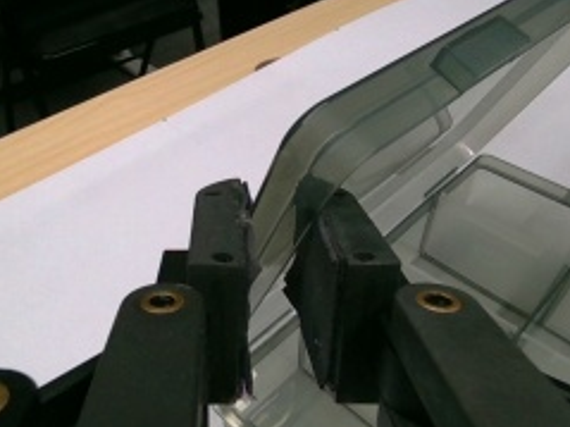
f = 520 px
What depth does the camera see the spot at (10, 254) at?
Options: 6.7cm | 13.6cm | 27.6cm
27.6cm
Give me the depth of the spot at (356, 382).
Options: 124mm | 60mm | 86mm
86mm
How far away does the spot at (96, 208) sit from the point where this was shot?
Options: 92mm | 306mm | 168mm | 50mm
306mm
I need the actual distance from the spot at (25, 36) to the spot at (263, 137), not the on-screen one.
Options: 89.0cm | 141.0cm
89.0cm
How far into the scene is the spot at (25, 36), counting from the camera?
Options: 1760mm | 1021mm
1021mm
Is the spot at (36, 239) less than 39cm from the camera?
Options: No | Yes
Yes
